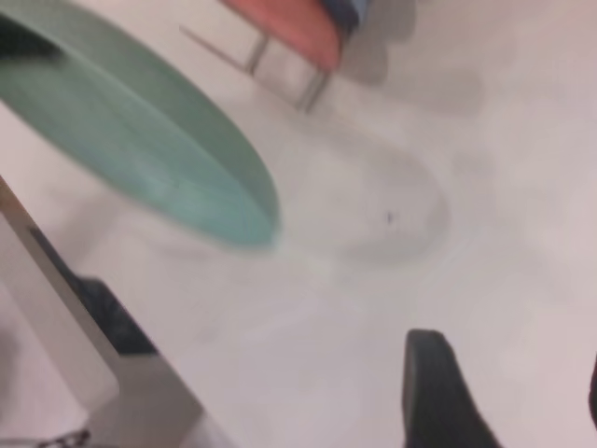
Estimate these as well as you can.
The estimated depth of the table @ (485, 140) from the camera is 0.405 m.
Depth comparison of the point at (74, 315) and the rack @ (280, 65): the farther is the point at (74, 315).
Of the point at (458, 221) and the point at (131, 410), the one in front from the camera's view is the point at (458, 221).
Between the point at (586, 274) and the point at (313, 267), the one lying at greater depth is the point at (313, 267).
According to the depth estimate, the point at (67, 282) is 1.447 m from the camera.
